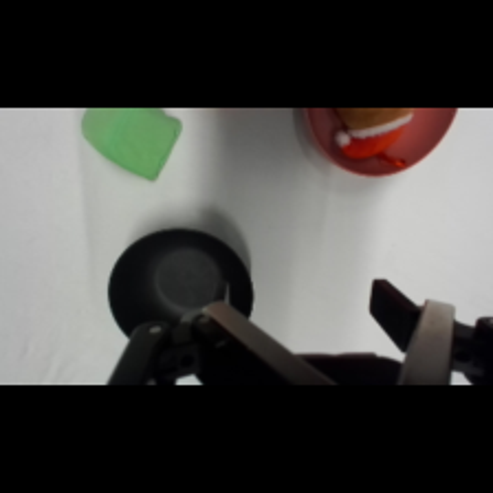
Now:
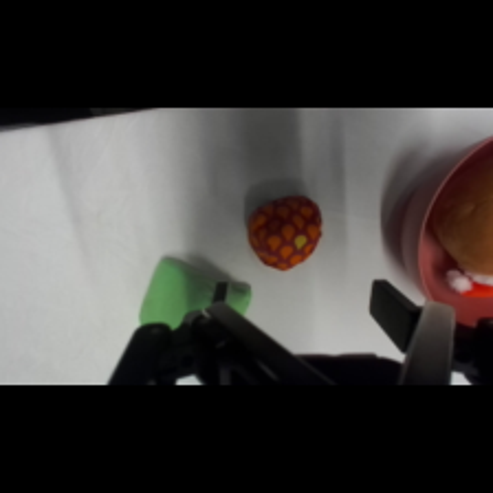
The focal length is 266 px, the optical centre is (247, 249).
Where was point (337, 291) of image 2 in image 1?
[253, 143]
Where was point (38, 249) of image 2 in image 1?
out of view
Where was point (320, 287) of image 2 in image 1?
[239, 136]
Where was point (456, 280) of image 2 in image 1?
[340, 136]
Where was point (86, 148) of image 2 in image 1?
out of view
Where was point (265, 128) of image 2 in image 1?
out of view
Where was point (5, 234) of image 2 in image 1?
out of view
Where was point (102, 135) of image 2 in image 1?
out of view
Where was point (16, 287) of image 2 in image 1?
out of view
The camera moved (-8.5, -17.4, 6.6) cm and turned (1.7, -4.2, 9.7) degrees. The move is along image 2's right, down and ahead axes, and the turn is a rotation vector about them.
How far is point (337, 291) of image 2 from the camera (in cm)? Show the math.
Match in image 1: (253, 143)
Lens distortion: small
With the camera's turn undone = (253, 143) rotated by (-1.7, 4.2, -9.7) degrees = (255, 151)
Disparity in y = 151 − 291 = -140 px
Pixels from centre = 151 − 249 = -98 px
Depth = (focal length × move down − pixels from centre × move ahead) / disparity = (266 × (-17.4) − (-98) × 6.6) / (-140) = (-4628.4 − (-646.8)) / (-140) = -3981.6 / (-140) = 28.4 cm
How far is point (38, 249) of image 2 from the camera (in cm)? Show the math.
Match in image 1: out of view, so can't triangulate
Depth by eye ≈ 25.9 cm
